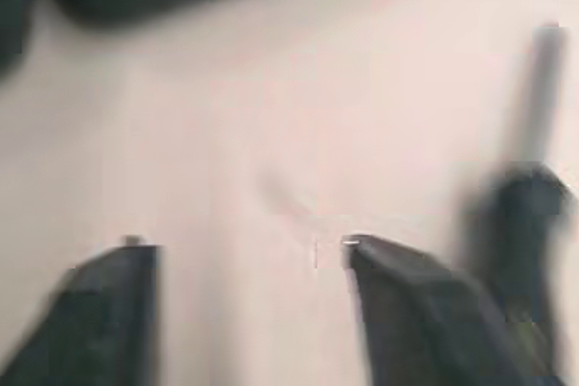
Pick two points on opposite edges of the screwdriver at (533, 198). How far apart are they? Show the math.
Actual size: about 1.9 cm
Edges: (492, 196), (569, 201)
Size in the image = sqrt((569 - 492)^2 + (201 - 196)^2) = 77 px
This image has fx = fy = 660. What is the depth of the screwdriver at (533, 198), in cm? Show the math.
Depth = focal length * actual size / size in the image = 660 * 1.9 / 77 = 16.3 cm
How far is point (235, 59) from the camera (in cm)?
18.4
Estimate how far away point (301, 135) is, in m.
0.175
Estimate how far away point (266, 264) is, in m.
0.155
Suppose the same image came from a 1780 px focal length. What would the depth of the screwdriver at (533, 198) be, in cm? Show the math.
Depth = focal length * actual size / size in the image = 1780 * 1.9 / 77 = 43.9 cm
